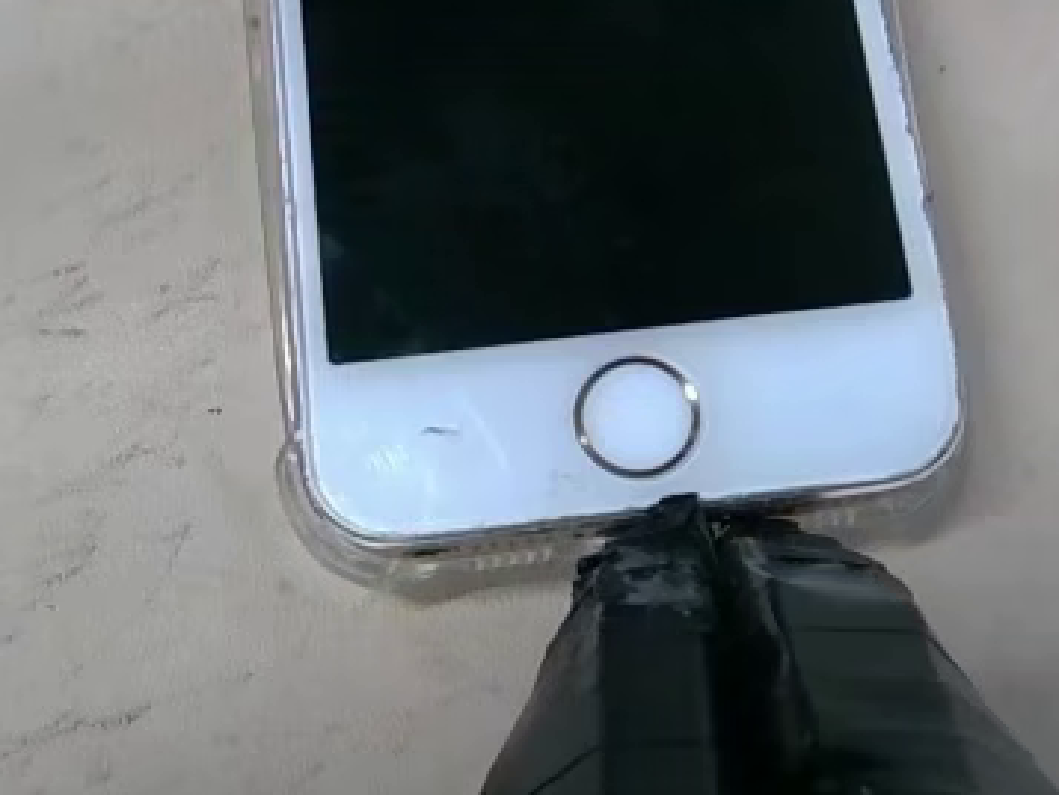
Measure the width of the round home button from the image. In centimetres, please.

1.1 cm.

